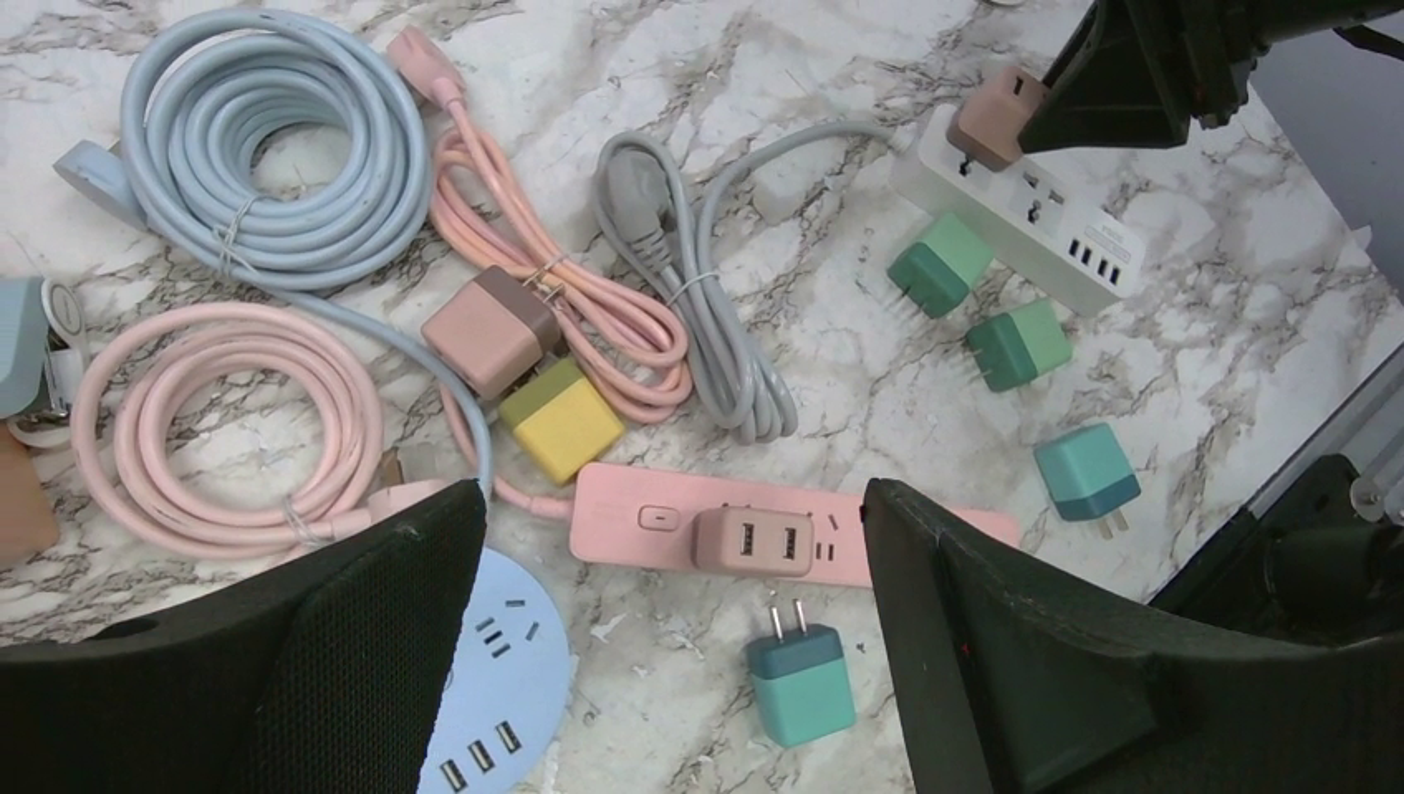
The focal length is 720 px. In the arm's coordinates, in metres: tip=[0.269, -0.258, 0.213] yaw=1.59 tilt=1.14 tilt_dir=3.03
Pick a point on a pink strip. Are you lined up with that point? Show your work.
Pink strip: pixel (621, 536)
Where the gripper would land if lowered straight down: (579, 542)
Error right in the picture ≈ 0.017 m
Error up in the picture ≈ 0.003 m
Picture right, in the arm's axes = (cos(yaw), sin(yaw)) = (cos(1.59), sin(1.59)) = (-0.019, 1.000)
Picture up, in the arm's axes = (-sin(yaw), cos(yaw)) = (-1.000, -0.019)
Move = error right × picture right + error up × picture up = 0.017 × (-0.019, 1.000) + 0.003 × (-1.000, -0.019) = (-0.003, 0.017) m
Target = tip + move = (0.269, -0.258) + (-0.003, 0.017) = (0.266, -0.241) m
Distance to move = √((-0.003)² + 0.017²) = 0.017 m
Lined up (within 0.02 m)? 0.017 < 0.02, so yes
